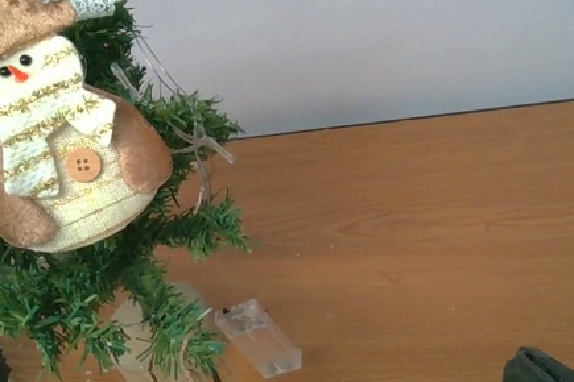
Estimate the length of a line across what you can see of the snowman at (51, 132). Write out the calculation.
Real span ≈ 10.9 cm
Edges: (44, 0), (58, 250)
Span in the image = sqrt((58 - 44)^2 + (250 - 0)^2) = 250 px
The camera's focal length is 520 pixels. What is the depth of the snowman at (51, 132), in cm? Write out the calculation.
Depth = focal length * real span / span in the image = 520 * 10.9 / 250 = 22.7 cm
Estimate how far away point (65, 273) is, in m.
0.288
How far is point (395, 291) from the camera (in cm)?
47.0
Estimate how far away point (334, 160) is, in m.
0.641
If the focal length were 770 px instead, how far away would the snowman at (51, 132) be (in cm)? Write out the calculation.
Depth = focal length * real span / span in the image = 770 * 10.9 / 250 = 33.6 cm
